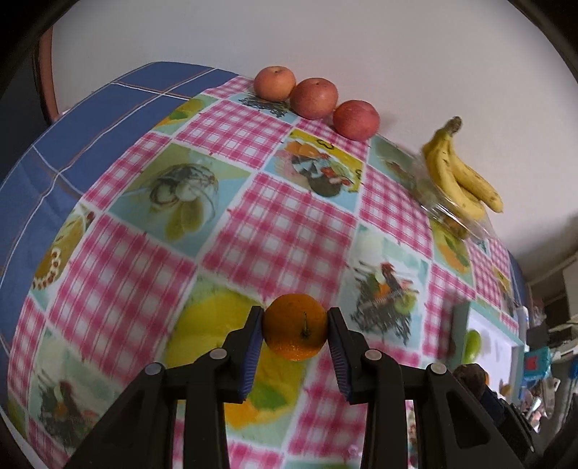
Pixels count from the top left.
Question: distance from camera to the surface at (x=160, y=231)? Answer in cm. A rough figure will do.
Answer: 17 cm from the camera.

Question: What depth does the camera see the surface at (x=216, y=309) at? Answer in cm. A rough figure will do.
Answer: 16 cm, roughly.

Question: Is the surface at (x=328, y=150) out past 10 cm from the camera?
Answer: Yes

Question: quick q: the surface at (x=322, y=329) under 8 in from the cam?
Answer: Yes

